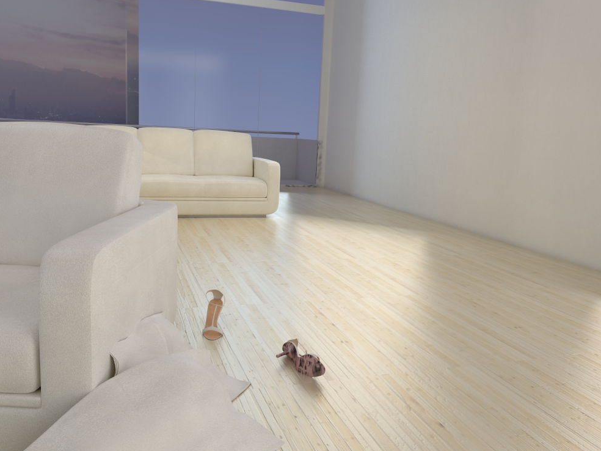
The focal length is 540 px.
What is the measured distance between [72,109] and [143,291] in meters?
12.9

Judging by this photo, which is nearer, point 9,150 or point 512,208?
point 9,150

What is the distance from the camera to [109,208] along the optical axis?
1809mm

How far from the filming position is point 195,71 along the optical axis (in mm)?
8119

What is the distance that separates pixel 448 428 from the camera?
165 cm

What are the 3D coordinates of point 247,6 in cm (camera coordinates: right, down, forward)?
(-81, -331, 818)

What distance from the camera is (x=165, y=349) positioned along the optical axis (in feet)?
5.25

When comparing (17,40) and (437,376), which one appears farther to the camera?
(17,40)

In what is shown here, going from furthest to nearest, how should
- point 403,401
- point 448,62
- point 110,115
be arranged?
point 110,115 → point 448,62 → point 403,401

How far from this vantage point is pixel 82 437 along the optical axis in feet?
3.86

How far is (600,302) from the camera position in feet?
10.0

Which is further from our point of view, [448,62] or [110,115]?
[110,115]

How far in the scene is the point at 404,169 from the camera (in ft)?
21.2

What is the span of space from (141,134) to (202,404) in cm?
471

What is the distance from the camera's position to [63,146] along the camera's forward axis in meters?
1.85

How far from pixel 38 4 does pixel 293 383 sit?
12.9 metres

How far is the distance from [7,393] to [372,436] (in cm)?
98

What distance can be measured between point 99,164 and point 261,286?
55.8 inches

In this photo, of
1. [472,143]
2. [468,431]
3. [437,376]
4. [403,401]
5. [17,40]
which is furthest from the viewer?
[17,40]

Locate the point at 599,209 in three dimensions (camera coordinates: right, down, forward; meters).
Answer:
(2.12, -0.11, 3.85)

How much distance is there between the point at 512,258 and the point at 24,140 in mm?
3469

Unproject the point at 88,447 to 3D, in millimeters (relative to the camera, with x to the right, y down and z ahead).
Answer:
(-453, 474, 1158)

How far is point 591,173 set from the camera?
12.8 feet
